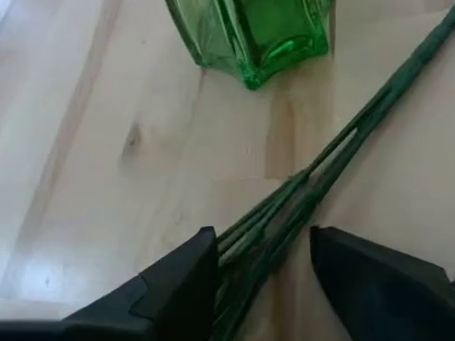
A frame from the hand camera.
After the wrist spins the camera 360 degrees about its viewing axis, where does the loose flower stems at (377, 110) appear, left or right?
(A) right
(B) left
A
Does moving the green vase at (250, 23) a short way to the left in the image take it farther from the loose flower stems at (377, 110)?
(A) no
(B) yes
B
